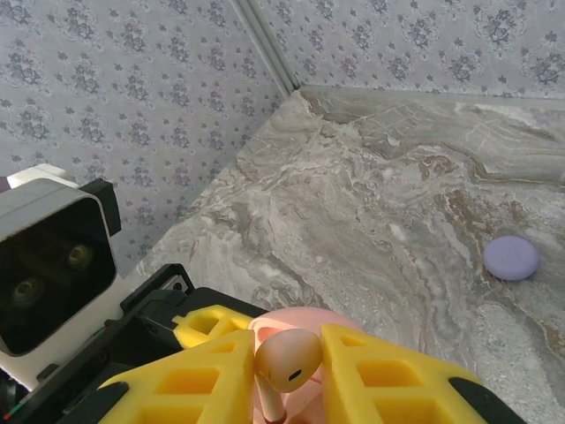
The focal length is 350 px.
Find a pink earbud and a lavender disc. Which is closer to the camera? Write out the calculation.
Pink earbud: at (286, 358), depth ≈ 8.5 cm
Lavender disc: at (511, 257), depth ≈ 35.7 cm
Comparison: 8.5 < 35.7
Closer to the camera: pink earbud
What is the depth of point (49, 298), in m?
0.110
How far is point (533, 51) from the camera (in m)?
0.458
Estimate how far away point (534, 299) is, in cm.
34.0
